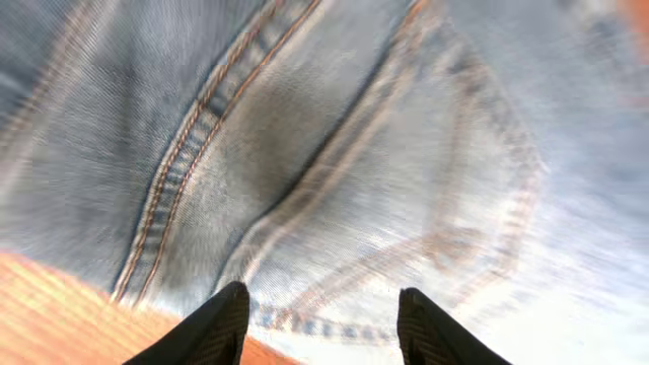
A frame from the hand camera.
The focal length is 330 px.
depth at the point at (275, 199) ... 6.3 inches
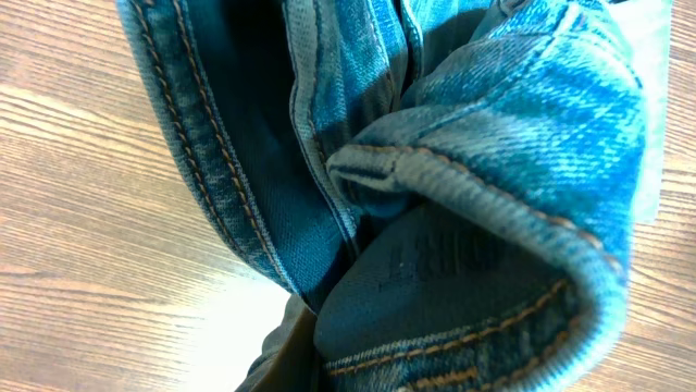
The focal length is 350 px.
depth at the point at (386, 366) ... 2.4 inches
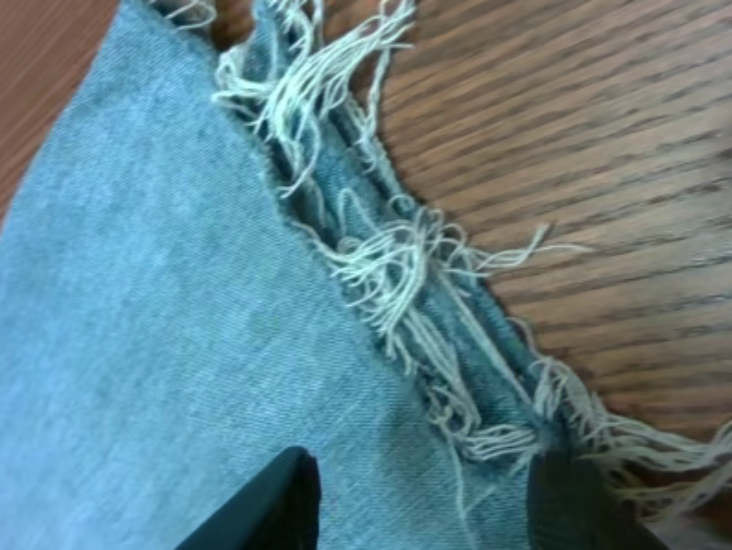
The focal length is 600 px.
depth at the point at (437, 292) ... 4.3 inches
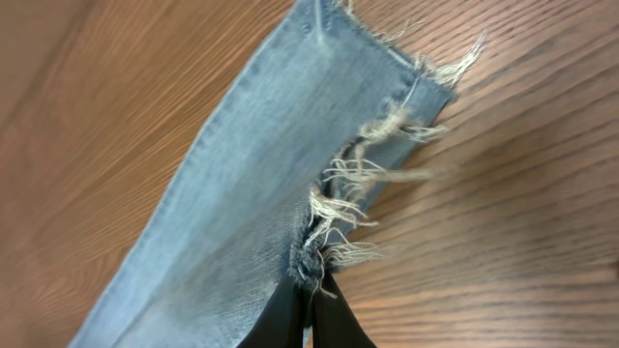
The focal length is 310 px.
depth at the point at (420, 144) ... 7.9 inches
